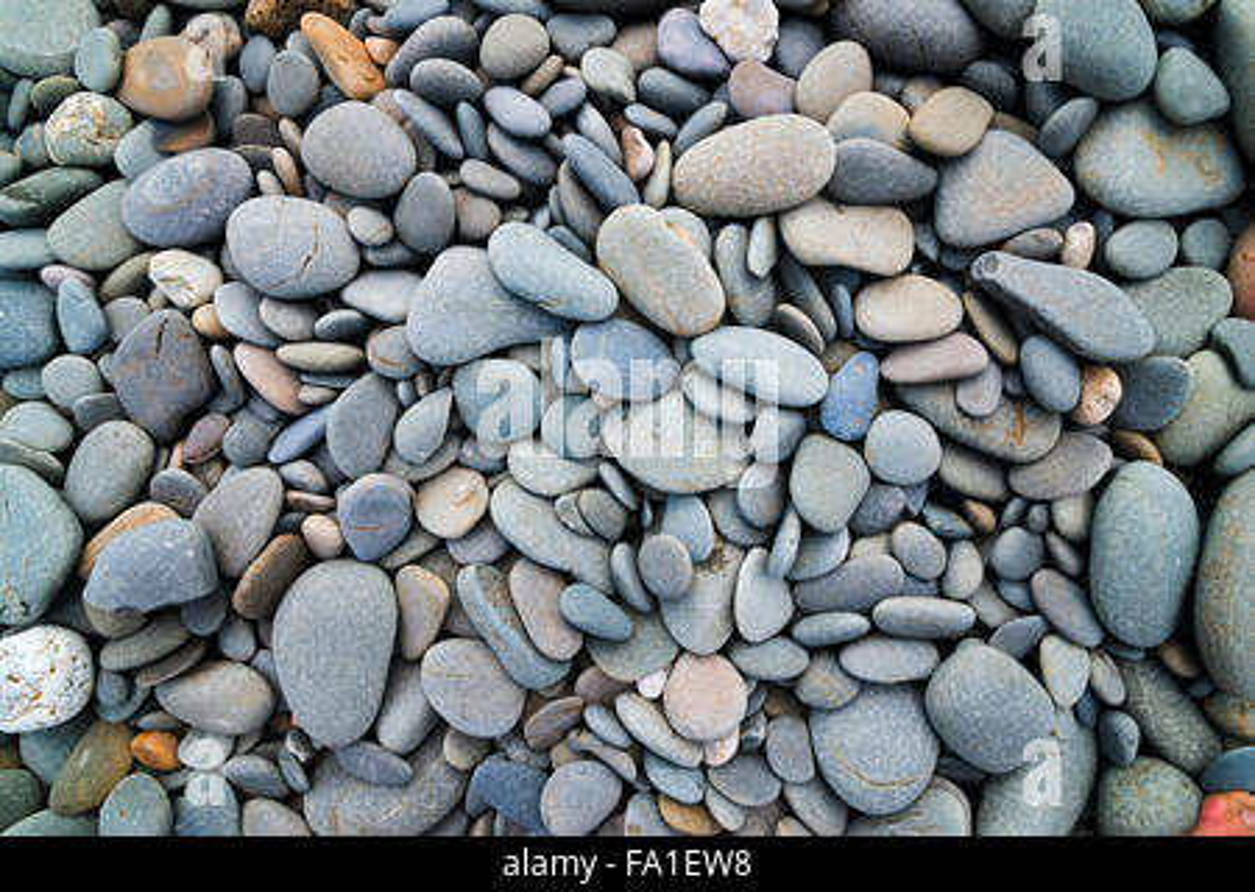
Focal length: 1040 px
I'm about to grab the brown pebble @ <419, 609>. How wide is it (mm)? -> About 26 millimetres.
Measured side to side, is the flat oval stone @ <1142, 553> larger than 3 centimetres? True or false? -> true
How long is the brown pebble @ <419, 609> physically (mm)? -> Around 50 millimetres long.
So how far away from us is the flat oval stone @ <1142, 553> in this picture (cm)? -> Around 54 centimetres.
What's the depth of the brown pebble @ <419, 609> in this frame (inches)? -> I'd estimate 22 inches.
